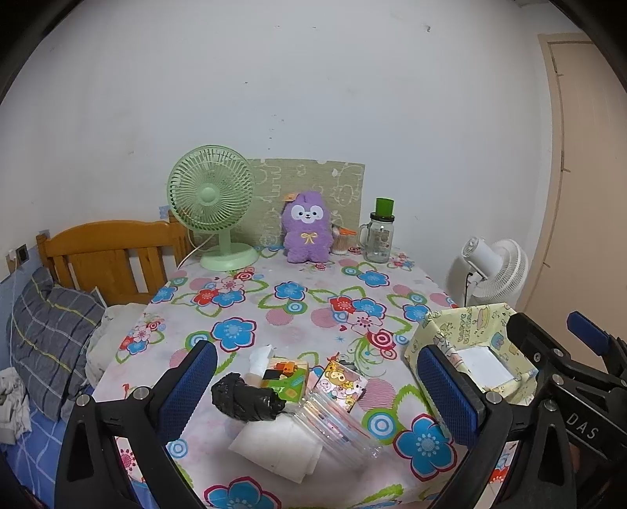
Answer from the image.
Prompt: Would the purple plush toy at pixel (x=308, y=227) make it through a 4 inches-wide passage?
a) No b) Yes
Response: a

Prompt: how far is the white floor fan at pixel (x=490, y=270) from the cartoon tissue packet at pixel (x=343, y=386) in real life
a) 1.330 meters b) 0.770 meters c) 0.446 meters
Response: b

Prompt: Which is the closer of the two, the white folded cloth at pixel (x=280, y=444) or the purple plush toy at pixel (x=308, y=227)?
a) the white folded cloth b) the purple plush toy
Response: a

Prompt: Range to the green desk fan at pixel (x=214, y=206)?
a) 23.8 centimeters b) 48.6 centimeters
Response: b

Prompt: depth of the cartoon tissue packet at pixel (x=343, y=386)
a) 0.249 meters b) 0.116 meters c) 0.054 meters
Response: a

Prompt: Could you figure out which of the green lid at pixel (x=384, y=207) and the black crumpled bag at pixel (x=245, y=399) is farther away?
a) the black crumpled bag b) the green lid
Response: b

